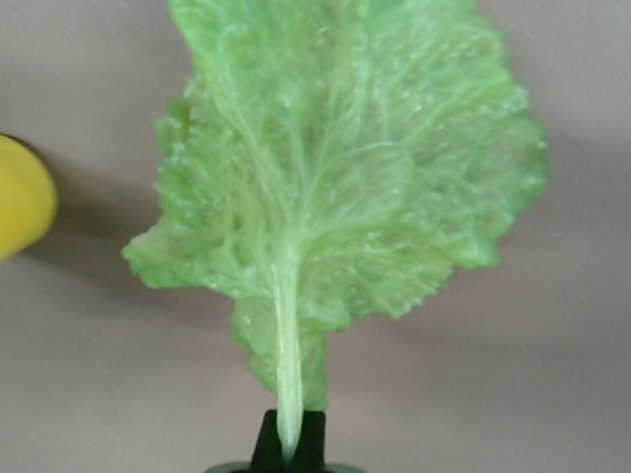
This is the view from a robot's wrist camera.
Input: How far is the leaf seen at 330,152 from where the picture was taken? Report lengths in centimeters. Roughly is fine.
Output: 15
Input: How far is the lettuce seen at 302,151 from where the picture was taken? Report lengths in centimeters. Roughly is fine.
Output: 14
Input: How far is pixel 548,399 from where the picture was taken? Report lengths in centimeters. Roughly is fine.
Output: 23
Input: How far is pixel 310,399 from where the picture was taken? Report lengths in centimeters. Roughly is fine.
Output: 17
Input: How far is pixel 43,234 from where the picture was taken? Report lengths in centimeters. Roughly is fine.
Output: 22
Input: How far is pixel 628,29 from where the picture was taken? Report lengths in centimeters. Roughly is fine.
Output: 18
